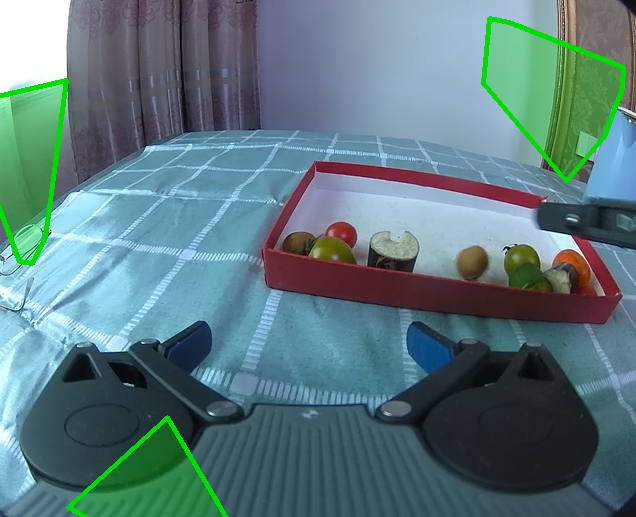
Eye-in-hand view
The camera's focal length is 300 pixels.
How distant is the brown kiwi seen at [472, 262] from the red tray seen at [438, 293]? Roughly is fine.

59 mm.

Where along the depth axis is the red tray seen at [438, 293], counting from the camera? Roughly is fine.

177 mm.

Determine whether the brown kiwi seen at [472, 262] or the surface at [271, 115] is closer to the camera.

The brown kiwi seen at [472, 262].

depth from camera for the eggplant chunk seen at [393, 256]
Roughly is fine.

185 mm.

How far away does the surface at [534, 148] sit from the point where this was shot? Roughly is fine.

831 mm.

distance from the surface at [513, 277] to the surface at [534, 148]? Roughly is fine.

1030 mm.

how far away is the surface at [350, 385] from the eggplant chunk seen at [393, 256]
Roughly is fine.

85 mm.

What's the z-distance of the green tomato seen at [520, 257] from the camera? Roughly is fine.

201 mm.

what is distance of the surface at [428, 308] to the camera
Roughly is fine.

189 mm.

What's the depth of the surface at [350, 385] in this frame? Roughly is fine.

147 mm.

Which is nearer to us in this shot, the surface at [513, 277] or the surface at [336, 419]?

The surface at [336, 419].

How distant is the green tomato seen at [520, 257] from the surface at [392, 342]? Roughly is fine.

137 mm.

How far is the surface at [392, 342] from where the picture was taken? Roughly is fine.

171 mm.

